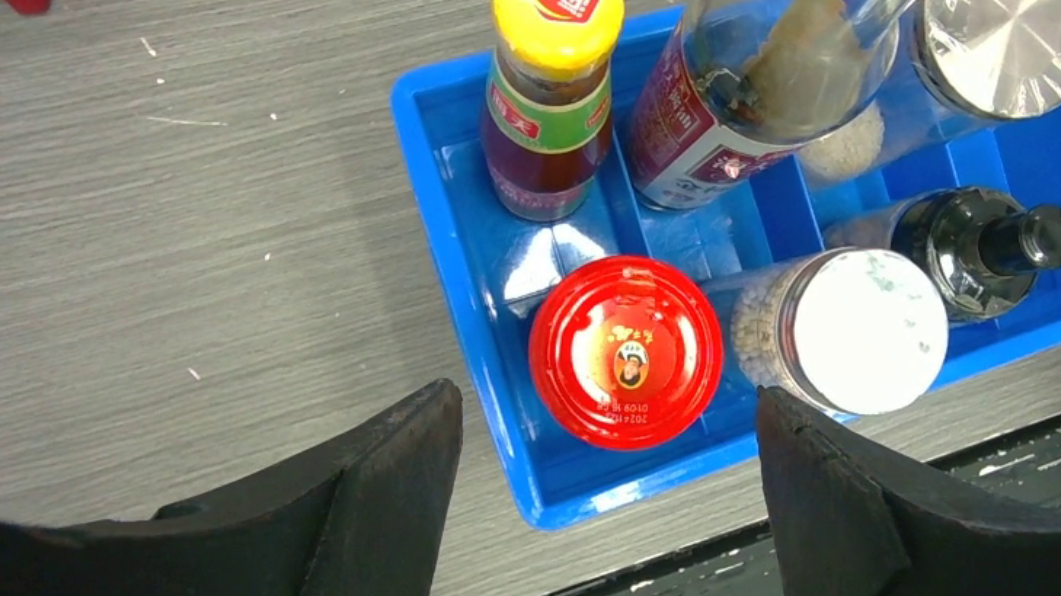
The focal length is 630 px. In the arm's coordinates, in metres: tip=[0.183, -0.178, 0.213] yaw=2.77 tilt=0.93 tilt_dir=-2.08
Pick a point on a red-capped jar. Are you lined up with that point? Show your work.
Red-capped jar: at (625, 349)
Spot straight below the gripper: (575, 383)
Offset right in the image ≈ 0.016 m
Offset up in the image ≈ 0.012 m
Image right, in the arm's axes = (cos(yaw), sin(yaw)) = (cos(2.77), sin(2.77)) = (-0.932, 0.363)
Image up, in the arm's axes = (-sin(yaw), cos(yaw)) = (-0.363, -0.932)
Move = offset right · image right + offset up · image up = 0.016 · (-0.932, 0.363) + 0.012 · (-0.363, -0.932) = (-0.019, -0.005) m
Goal = tip + move = (0.183, -0.178) + (-0.019, -0.005) = (0.164, -0.183) m
Length of the move = √((-0.019)² + (-0.005)²) = 0.01965 m
Lined up (within 0.02 m)? 0.01965 < 0.02, so yes
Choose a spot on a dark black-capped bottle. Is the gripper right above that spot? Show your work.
Dark black-capped bottle: at (990, 244)
Spot straight below the gripper: (575, 383)
Offset right in the image ≈ 0.163 m
Offset up in the image ≈ 0.052 m
Image right, in the arm's axes = (cos(yaw), sin(yaw)) = (cos(2.77), sin(2.77)) = (-0.932, 0.363)
Image up, in the arm's axes = (-sin(yaw), cos(yaw)) = (-0.363, -0.932)
Move = offset right · image right + offset up · image up = 0.163 · (-0.932, 0.363) + 0.052 · (-0.363, -0.932) = (-0.171, 0.011) m
Goal = tip + move = (0.183, -0.178) + (-0.171, 0.011) = (0.012, -0.167) m
Length of the move = √((-0.171)² + 0.011²) = 0.171 m
Lined up (within 0.02 m)? 0.171 ≥ 0.02, so no
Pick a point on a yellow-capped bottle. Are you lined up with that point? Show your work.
Yellow-capped bottle: at (553, 92)
Spot straight below the gripper: (575, 383)
Offset right in the image ≈ -0.010 m
Offset up in the image ≈ 0.084 m
Image right, in the arm's axes = (cos(yaw), sin(yaw)) = (cos(2.77), sin(2.77)) = (-0.932, 0.363)
Image up, in the arm's axes = (-sin(yaw), cos(yaw)) = (-0.363, -0.932)
Move = offset right · image right + offset up · image up = -0.010 · (-0.932, 0.363) + 0.084 · (-0.363, -0.932) = (-0.021, -0.082) m
Goal = tip + move = (0.183, -0.178) + (-0.021, -0.082) = (0.162, -0.260) m
Length of the move = √((-0.021)² + (-0.082)²) = 0.085 m
Lined up (within 0.02 m)? 0.085 ≥ 0.02, so no
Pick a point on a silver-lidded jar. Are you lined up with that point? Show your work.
Silver-lidded jar: at (1003, 26)
Spot straight below the gripper: (575, 383)
Offset right in the image ≈ 0.144 m
Offset up in the image ≈ 0.121 m
Image right, in the arm's axes = (cos(yaw), sin(yaw)) = (cos(2.77), sin(2.77)) = (-0.932, 0.363)
Image up, in the arm's axes = (-sin(yaw), cos(yaw)) = (-0.363, -0.932)
Move = offset right · image right + offset up · image up = 0.144 · (-0.932, 0.363) + 0.121 · (-0.363, -0.932) = (-0.178, -0.061) m
Goal = tip + move = (0.183, -0.178) + (-0.178, -0.061) = (0.005, -0.239) m
Length of the move = √((-0.178)² + (-0.061)²) = 0.188 m
Lined up (within 0.02 m)? 0.188 ≥ 0.02, so no
